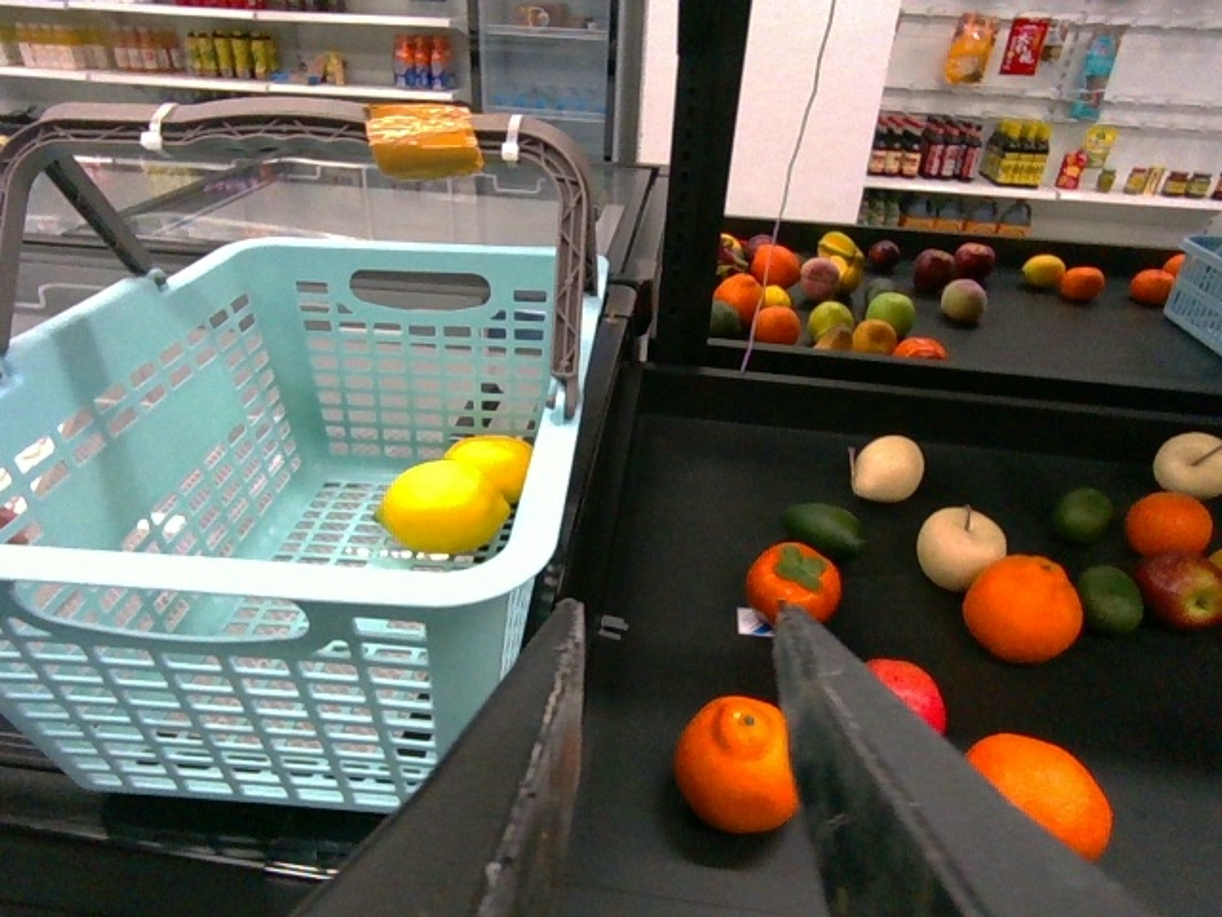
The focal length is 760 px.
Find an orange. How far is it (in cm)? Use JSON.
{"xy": [737, 765], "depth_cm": 50.8}
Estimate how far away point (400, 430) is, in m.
0.621
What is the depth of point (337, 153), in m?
0.346
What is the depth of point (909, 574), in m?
0.790
